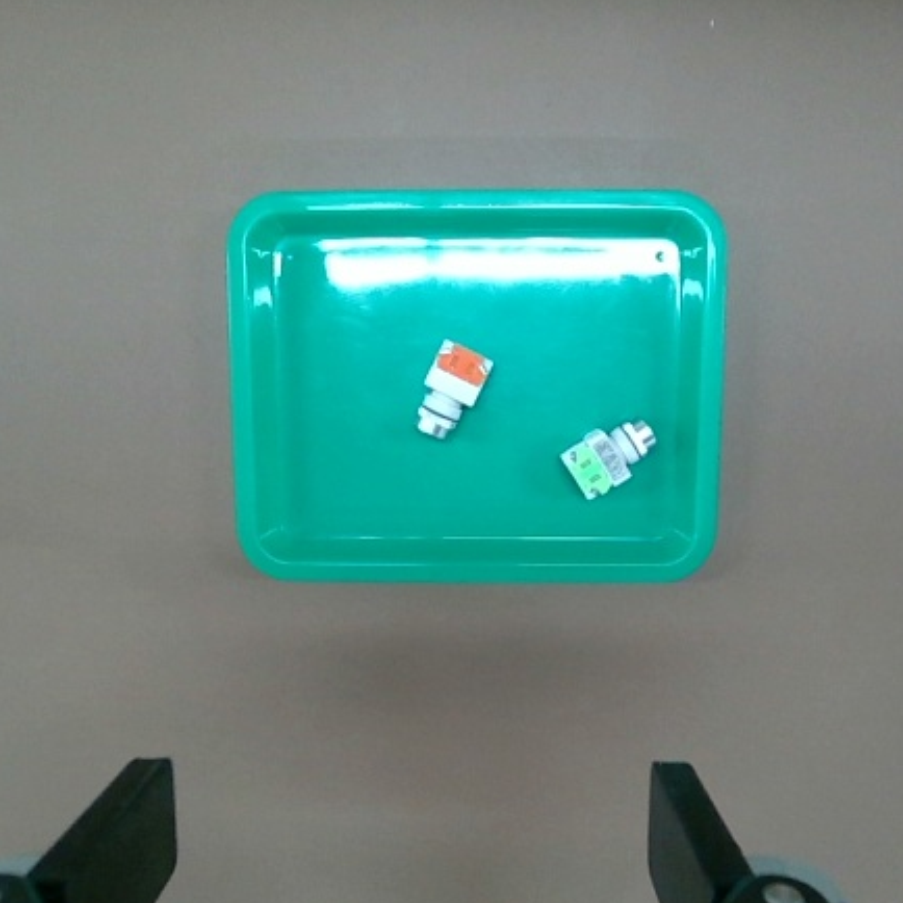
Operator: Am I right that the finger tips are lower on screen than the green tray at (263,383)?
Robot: Yep
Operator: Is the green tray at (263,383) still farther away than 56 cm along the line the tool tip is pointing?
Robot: Nope
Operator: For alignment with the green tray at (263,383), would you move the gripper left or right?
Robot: left
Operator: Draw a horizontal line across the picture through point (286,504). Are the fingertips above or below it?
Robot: Below
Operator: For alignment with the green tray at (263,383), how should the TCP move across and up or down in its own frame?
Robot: 13.1 cm left, 9.0 cm up
